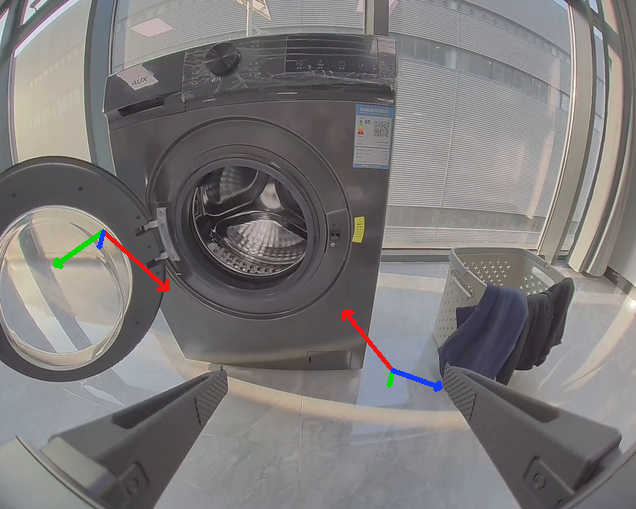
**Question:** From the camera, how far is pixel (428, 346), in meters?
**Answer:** around 0.747 metres

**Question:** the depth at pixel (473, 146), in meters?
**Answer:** around 1.062 metres

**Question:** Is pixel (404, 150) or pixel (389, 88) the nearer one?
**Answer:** pixel (389, 88)

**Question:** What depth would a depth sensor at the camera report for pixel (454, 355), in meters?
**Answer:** around 0.549 metres

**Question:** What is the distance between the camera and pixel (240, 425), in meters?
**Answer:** around 0.517 metres

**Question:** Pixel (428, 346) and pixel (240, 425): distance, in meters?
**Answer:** around 0.664 metres

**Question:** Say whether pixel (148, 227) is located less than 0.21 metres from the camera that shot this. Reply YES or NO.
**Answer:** NO

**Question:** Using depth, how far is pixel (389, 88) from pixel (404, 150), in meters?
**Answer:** around 0.887 metres

